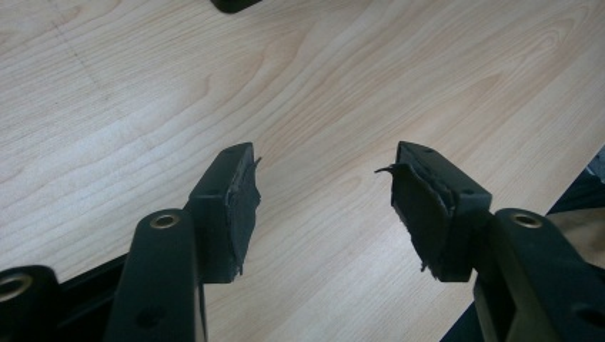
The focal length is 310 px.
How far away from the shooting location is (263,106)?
0.239 metres

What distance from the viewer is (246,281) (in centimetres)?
20.1

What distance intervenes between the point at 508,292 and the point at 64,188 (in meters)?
0.232

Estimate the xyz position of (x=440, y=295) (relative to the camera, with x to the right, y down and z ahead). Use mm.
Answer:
(103, 93, 228)

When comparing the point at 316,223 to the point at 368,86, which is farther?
the point at 368,86

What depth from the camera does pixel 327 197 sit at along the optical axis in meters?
0.230

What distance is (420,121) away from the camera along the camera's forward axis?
26.8 cm

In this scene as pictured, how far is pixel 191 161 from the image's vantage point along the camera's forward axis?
0.706 ft

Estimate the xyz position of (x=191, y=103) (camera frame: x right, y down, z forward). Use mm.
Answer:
(-80, -50, 227)

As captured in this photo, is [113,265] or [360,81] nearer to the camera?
[113,265]

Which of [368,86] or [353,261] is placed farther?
[368,86]

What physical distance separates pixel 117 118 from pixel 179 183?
0.205 feet

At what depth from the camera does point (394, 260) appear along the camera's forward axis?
0.228 m

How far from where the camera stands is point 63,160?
0.198 metres

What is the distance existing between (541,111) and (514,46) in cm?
7.7

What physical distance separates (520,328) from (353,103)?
0.219m

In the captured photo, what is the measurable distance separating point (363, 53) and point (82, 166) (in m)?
0.235

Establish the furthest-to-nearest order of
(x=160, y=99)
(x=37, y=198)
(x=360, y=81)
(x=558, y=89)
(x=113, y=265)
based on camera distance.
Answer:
1. (x=558, y=89)
2. (x=360, y=81)
3. (x=160, y=99)
4. (x=37, y=198)
5. (x=113, y=265)

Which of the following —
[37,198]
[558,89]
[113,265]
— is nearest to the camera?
[113,265]

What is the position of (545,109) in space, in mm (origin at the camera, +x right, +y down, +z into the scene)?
(244, -61, 306)

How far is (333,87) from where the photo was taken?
258 mm

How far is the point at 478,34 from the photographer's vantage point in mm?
316

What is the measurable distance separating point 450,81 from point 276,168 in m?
0.189
